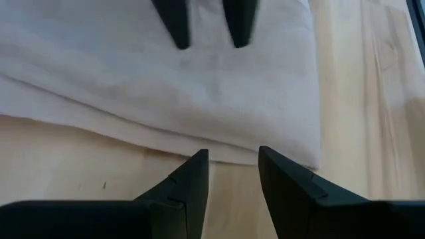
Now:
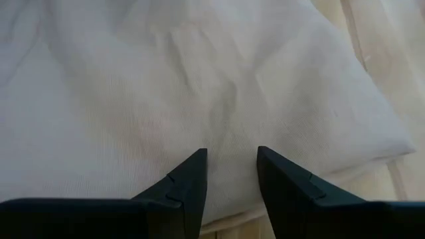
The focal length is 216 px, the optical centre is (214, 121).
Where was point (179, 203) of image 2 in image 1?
on the gripper
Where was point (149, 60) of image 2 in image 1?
out of view
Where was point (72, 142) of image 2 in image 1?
[39, 32]
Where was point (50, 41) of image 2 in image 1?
out of view
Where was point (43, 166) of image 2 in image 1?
[13, 45]
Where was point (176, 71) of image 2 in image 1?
out of view
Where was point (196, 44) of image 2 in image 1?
out of view
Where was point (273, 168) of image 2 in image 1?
on the gripper
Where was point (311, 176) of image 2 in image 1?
on the gripper
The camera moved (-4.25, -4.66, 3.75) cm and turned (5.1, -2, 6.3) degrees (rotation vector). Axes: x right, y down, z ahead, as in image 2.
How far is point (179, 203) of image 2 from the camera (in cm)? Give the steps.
Match in image 1: it moves with the camera, so can't triangulate
Depth by eye ≈ 5.5 cm
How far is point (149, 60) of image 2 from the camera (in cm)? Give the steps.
Match in image 1: out of view, so can't triangulate
Depth by eye ≈ 14.2 cm
